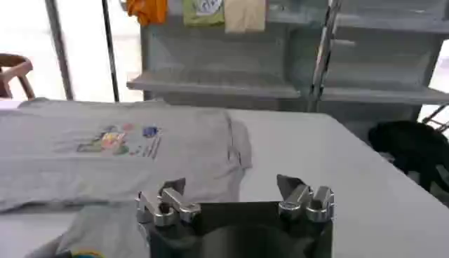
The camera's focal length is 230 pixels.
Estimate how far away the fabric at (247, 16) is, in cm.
107.0
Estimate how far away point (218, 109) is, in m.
0.681
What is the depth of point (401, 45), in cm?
149.6
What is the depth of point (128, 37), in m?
1.640
